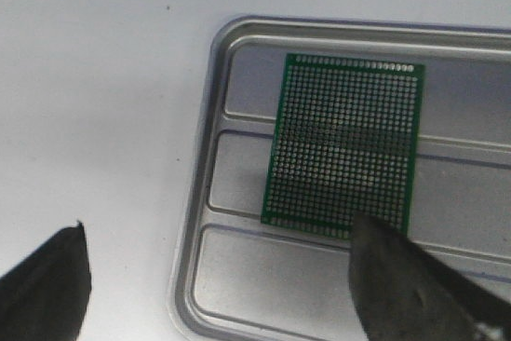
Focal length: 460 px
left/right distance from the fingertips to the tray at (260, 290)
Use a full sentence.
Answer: The horizontal offset in the image from the tool tip to the tray at (260, 290) is 0.018 meters to the right.
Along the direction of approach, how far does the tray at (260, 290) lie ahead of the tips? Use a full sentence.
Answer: Depth-wise, along the approach, the tray at (260, 290) lies in front of the fingers by 0.064 meters.
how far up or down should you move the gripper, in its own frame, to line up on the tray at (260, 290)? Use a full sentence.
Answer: In the tool frame, the up-or-down offset from the tool line to the tray at (260, 290) is 0.064 meters down.
